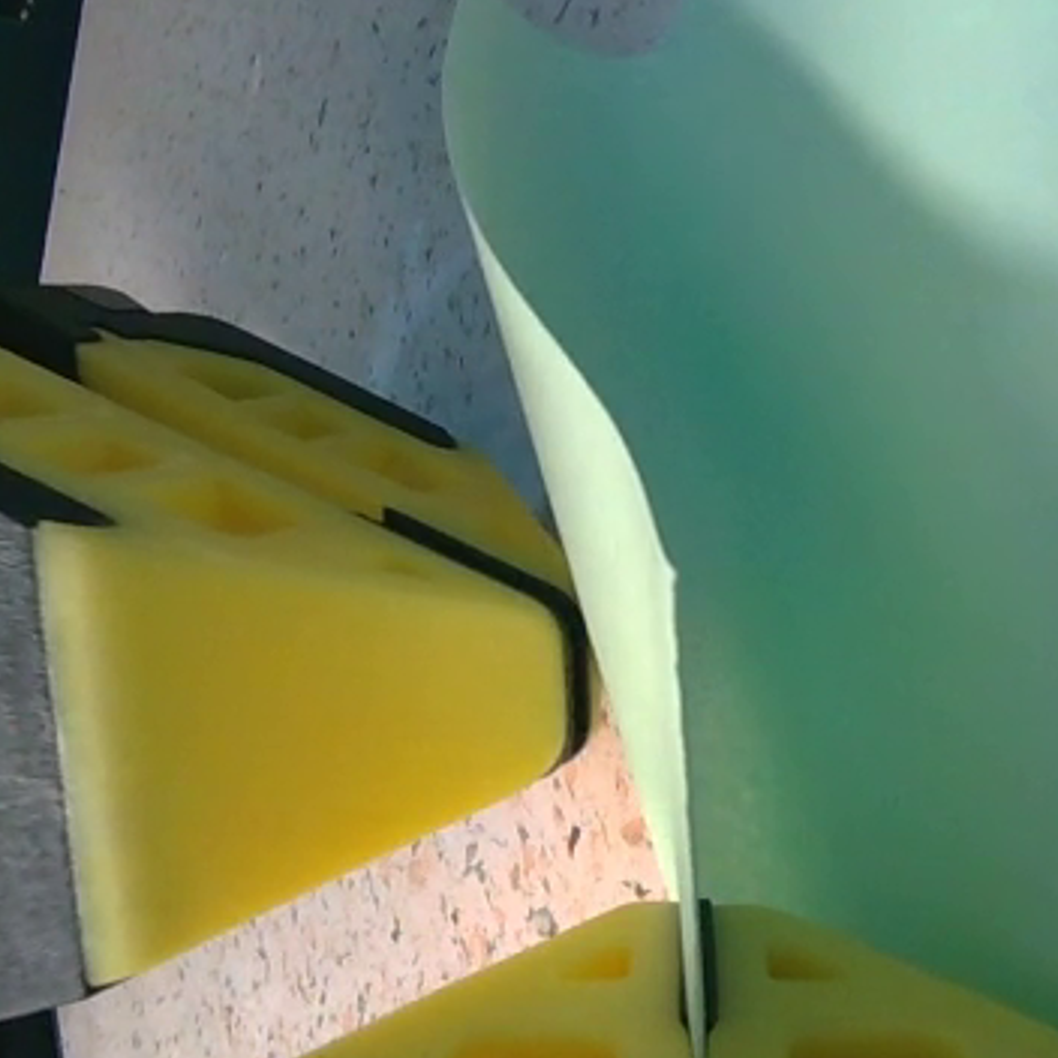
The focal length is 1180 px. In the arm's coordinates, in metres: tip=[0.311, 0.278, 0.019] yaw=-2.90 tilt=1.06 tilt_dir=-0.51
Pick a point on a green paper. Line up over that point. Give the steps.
Green paper: pixel (834, 262)
Going straight down, the gripper lands at: (805, 954)
Offset right in the image ≈ 0.007 m
Offset up in the image ≈ 0.059 m
Image right, in the arm's axes = (cos(yaw), sin(yaw)) = (cos(-2.90), sin(-2.90)) = (-0.971, -0.239)
Image up, in the arm's axes = (-sin(yaw), cos(yaw)) = (0.239, -0.971)
Move = offset right · image right + offset up · image up = 0.007 · (-0.971, -0.239) + 0.059 · (0.239, -0.971) = (0.007, -0.059) m
New position = tip + move = (0.311, 0.278) + (0.007, -0.059) = (0.318, 0.219) m
Length of the move = √(0.007² + (-0.059)²) = 0.059 m
Already lined up (within 0.02 m)? 0.059 ≥ 0.02, so no
